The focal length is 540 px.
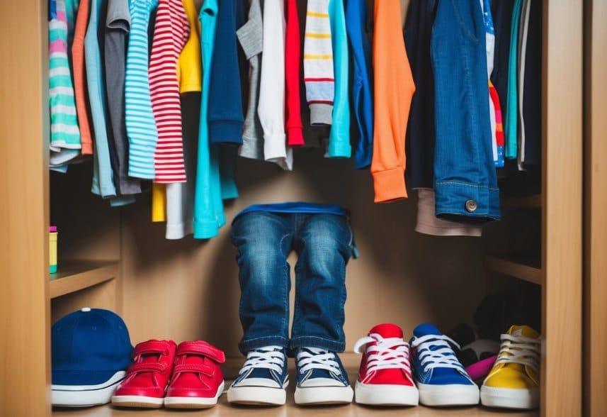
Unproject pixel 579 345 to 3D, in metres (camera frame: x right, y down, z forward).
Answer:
(0.51, 0.25, 1.00)

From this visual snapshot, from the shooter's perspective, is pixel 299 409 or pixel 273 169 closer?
pixel 299 409

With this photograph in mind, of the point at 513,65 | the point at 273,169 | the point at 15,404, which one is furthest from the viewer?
the point at 273,169

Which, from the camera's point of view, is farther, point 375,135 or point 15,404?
point 375,135

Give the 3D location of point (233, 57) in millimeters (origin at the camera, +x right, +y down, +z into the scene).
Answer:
(-151, -326, 1171)

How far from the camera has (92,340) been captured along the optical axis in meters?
1.12

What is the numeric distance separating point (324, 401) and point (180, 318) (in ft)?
2.15

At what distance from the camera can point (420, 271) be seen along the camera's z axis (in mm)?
1546

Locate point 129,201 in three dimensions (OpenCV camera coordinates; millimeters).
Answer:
(-398, -15, 1242)

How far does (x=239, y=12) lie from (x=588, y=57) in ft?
2.43

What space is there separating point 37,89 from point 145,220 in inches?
24.8

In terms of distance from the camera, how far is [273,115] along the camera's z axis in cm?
117

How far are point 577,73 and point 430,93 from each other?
0.30 meters

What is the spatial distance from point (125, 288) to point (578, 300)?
3.79 feet

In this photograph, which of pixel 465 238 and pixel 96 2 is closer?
pixel 96 2

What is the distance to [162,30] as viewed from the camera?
1.19 metres

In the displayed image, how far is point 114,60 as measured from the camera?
114 centimetres

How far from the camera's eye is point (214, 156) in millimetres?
1284

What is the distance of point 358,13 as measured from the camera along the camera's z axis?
4.03ft

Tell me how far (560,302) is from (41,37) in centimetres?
106

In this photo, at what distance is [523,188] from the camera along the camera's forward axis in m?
1.30

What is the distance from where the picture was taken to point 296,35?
1.23 meters

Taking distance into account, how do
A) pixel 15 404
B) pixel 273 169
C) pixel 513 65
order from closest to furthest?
pixel 15 404 → pixel 513 65 → pixel 273 169
